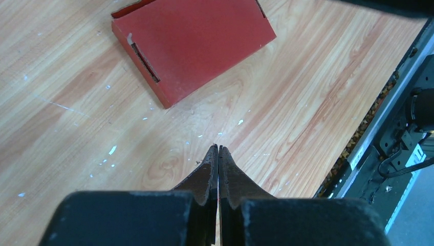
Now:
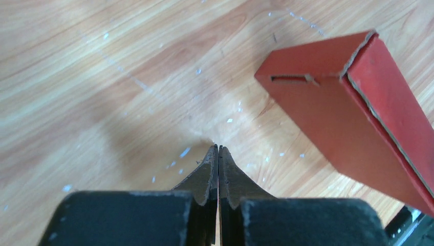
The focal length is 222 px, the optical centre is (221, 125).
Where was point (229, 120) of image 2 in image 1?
[144, 118]
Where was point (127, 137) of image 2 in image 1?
[61, 147]
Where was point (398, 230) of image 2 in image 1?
[340, 180]
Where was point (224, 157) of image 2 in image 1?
on the gripper
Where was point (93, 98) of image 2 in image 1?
[27, 124]
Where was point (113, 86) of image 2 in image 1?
[41, 112]
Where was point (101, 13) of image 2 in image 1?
[17, 62]
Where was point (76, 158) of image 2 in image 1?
[23, 171]
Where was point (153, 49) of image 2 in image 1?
[66, 79]
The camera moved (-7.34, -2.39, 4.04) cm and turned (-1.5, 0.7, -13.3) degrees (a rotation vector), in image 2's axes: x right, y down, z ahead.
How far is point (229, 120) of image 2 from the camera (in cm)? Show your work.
Same point in image 1: (144, 118)
Lens distortion: small
With the camera's turn undone = (144, 118) rotated by (1.5, -0.7, 13.3) degrees = (145, 94)
Disparity in x = 145 - 229 = -84 px
Pixels from centre = 145 - 221 = -76 px
Depth = (focal length · move right - pixels from centre · move ahead) / disparity = (222 · (-7.34) - (-76) · 4.04) / (-84) = (-1629.48 - (-307.04)) / (-84) = -1322.44 / (-84) = 15.7 cm
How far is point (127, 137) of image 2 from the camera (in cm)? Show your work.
Same point in image 1: (61, 147)
Lens distortion: small
With the camera's turn undone = (61, 147) rotated by (1.5, -0.7, 13.3) degrees = (57, 103)
Disparity in x = 57 - 127 = -70 px
Pixels from centre = 57 - 221 = -164 px
Depth = (focal length · move right - pixels from centre · move ahead) / disparity = (222 · (-7.34) - (-164) · 4.04) / (-70) = (-1629.48 - (-662.56)) / (-70) = -966.92 / (-70) = 13.8 cm
